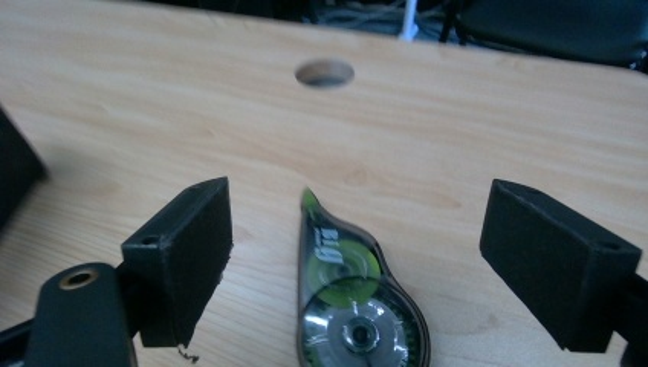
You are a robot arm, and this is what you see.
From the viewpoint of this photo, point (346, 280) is 13.5 cm away.
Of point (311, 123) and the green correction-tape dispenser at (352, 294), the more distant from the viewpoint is point (311, 123).
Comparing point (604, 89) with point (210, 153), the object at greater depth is point (604, 89).
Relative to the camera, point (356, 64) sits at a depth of 28.6 cm.
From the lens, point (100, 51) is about 32.4 cm away.
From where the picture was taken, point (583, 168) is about 19.3 cm away.
